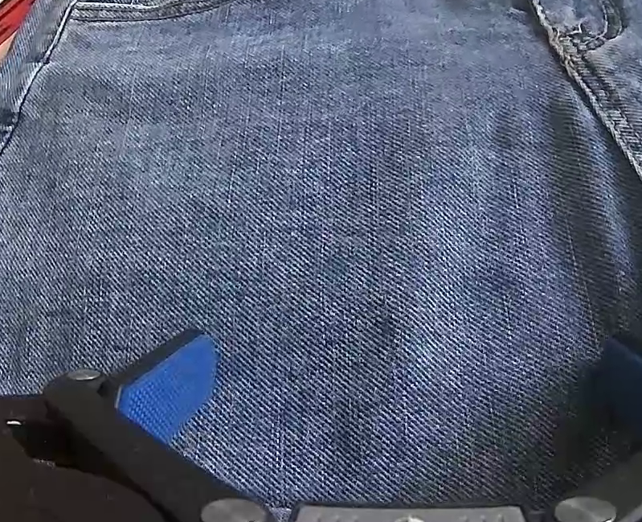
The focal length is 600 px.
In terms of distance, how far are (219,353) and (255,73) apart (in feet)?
0.33

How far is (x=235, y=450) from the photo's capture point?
5.93 inches

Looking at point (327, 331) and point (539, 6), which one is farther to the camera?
point (539, 6)

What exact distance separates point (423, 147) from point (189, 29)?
0.11 m

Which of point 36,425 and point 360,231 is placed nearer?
point 36,425

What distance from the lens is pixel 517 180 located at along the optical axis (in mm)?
175

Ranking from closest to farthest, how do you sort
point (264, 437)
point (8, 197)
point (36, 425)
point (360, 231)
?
point (36, 425), point (264, 437), point (360, 231), point (8, 197)

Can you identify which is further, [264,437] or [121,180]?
[121,180]

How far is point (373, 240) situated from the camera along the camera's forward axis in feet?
0.56

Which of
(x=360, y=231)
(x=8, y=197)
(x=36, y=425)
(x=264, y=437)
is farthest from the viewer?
(x=8, y=197)

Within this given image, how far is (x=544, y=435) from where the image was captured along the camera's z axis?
14.1cm

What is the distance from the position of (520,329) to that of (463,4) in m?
0.13

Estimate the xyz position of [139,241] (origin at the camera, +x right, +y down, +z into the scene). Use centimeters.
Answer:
(-5.7, -0.5, 18.2)

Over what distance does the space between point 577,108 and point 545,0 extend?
0.180ft

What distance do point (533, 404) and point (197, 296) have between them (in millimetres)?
98

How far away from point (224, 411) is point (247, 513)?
0.09 metres

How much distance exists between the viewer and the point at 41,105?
215 millimetres

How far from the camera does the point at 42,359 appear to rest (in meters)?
0.17

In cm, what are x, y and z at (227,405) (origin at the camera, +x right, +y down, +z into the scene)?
(-2.6, 3.9, 15.7)

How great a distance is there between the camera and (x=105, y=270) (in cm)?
17.9

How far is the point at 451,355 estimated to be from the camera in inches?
6.09

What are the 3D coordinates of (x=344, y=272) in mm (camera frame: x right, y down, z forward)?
(6, 3, 168)

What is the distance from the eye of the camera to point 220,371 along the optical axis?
16.2cm
